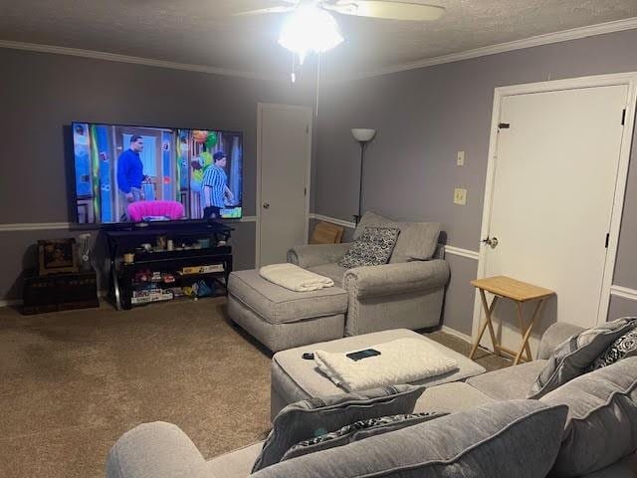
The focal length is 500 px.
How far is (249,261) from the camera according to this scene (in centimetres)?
582

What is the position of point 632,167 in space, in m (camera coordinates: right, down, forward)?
(1.90, -0.43, 3.03)

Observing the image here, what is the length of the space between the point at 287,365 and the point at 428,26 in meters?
2.31

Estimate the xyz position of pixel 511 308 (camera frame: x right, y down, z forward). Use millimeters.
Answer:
(1466, 526, 3809)

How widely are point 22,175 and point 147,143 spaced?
44.5 inches

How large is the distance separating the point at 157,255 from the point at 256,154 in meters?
1.67

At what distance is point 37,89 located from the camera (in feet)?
14.6

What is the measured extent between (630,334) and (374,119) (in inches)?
141

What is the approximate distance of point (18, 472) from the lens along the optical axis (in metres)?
2.31

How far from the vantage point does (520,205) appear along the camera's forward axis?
3.71m

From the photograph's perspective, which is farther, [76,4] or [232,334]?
[232,334]

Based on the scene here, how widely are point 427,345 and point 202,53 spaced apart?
10.8ft

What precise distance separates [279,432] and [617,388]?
102 centimetres

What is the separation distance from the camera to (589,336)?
6.38 feet

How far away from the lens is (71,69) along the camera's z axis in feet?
15.0

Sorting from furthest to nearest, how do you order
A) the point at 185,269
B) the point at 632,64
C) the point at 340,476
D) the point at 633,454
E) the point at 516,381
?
the point at 185,269, the point at 632,64, the point at 516,381, the point at 633,454, the point at 340,476

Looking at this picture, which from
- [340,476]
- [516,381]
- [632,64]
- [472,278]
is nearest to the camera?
[340,476]

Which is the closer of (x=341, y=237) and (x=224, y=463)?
(x=224, y=463)

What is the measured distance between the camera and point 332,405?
137 cm

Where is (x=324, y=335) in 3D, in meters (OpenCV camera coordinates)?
(0.05, 0.72, 3.78)

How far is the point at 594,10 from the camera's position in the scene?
9.14 ft

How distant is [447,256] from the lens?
4.32m

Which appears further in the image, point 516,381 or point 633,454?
point 516,381
